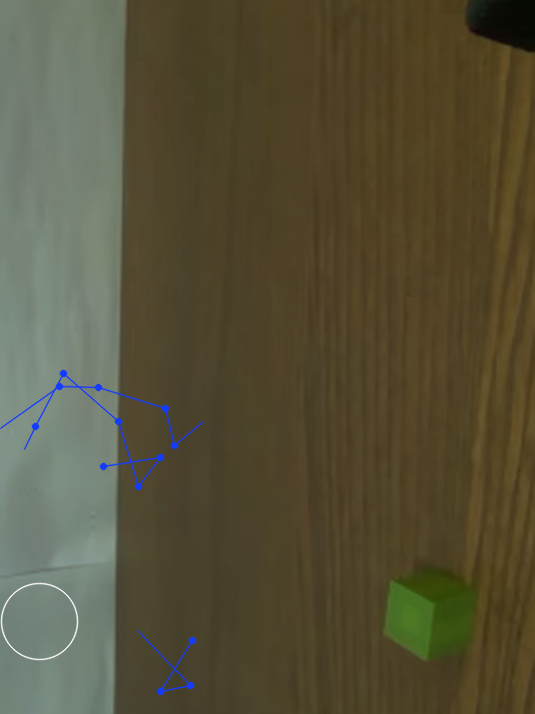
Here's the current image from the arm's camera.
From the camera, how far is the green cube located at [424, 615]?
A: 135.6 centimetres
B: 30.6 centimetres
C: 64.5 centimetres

B

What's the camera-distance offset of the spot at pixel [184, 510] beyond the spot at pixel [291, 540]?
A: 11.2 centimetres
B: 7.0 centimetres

A

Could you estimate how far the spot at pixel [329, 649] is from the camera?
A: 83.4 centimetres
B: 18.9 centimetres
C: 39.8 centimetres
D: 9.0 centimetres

C

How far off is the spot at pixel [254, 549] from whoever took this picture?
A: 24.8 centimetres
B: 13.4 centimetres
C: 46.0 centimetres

C

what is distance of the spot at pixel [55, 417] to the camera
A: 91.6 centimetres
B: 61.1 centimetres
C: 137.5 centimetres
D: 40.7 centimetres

B

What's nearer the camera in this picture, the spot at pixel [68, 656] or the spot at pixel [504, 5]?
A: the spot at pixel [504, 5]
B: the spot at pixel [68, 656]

A

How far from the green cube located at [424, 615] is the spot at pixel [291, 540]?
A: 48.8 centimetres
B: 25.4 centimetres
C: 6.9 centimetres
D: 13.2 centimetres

D

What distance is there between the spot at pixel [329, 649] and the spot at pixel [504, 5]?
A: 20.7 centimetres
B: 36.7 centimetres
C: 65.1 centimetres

B

